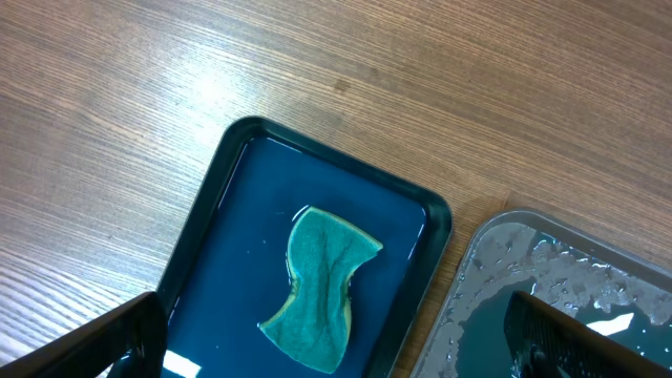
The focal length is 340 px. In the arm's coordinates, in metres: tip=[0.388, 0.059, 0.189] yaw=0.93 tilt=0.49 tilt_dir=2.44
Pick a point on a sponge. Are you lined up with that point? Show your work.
Sponge: at (332, 247)
Spot straight below the gripper: (327, 240)
Gap right in the image: about 0.004 m
Gap up in the image: about -0.005 m
Image right, in the arm's axes = (cos(yaw), sin(yaw)) = (cos(0.93), sin(0.93)) = (0.598, 0.802)
Image up, in the arm's axes = (-sin(yaw), cos(yaw)) = (-0.802, 0.598)
Move = gap right * image right + gap up * image up = 0.004 * (0.598, 0.802) + (-0.005) * (-0.802, 0.598) = (0.006, 0.000) m
Target = tip + move = (0.388, 0.059) + (0.006, 0.000) = (0.394, 0.059) m
Distance to move = sqrt(0.006^2 + 0.000^2) = 0.006 m
Lined up (within 0.02 m)? 0.006 < 0.02, so yes
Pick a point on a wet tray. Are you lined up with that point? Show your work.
Wet tray: at (530, 255)
Spot straight below the gripper: (327, 240)
Gap right in the image: about 0.181 m
Gap up in the image: about -0.016 m
Image right, in the arm's axes = (cos(yaw), sin(yaw)) = (cos(0.93), sin(0.93)) = (0.598, 0.802)
Image up, in the arm's axes = (-sin(yaw), cos(yaw)) = (-0.802, 0.598)
Move = gap right * image right + gap up * image up = 0.181 * (0.598, 0.802) + (-0.016) * (-0.802, 0.598) = (0.121, 0.136) m
Target = tip + move = (0.388, 0.059) + (0.121, 0.136) = (0.509, 0.195) m
Distance to move = sqrt(0.121^2 + 0.136^2) = 0.182 m
Lined up (within 0.02 m)? 0.182 >= 0.02, so no
